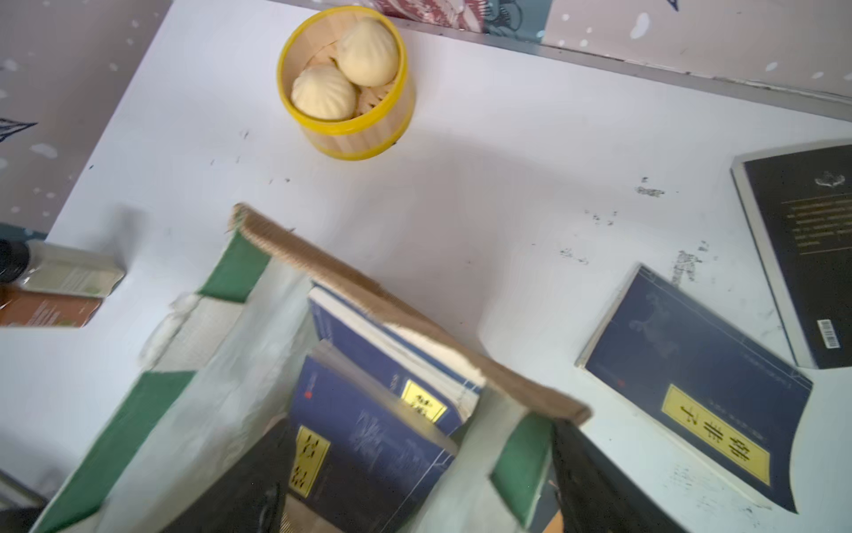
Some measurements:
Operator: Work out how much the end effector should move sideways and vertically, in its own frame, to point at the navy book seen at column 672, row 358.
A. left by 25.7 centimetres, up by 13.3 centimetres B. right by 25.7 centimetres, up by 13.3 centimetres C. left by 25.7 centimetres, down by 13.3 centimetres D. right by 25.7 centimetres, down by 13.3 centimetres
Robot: D. right by 25.7 centimetres, down by 13.3 centimetres
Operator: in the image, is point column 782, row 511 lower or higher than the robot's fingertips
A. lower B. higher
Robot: A. lower
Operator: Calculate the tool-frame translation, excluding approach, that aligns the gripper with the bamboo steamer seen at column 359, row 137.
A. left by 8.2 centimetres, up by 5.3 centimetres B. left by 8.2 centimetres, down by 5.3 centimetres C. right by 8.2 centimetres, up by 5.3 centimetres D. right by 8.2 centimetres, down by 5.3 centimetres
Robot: A. left by 8.2 centimetres, up by 5.3 centimetres
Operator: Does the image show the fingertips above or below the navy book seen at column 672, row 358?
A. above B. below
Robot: B. below
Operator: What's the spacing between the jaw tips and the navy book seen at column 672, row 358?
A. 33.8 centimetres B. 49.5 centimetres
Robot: A. 33.8 centimetres
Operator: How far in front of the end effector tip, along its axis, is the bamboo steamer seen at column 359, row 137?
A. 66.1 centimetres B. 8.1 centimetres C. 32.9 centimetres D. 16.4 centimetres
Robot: C. 32.9 centimetres
